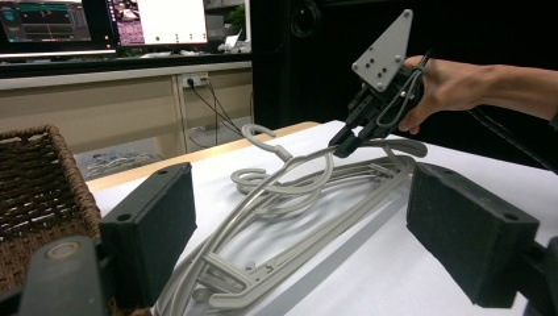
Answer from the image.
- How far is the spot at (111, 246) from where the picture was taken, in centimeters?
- roughly 6.7 cm
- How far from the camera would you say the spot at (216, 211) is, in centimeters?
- roughly 38.4 cm
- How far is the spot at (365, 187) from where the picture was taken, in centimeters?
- roughly 43.8 cm
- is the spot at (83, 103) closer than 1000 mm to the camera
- nope
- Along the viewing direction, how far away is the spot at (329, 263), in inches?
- roughly 11.6 in
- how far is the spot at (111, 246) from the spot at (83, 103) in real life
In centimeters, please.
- roughly 169.2 cm
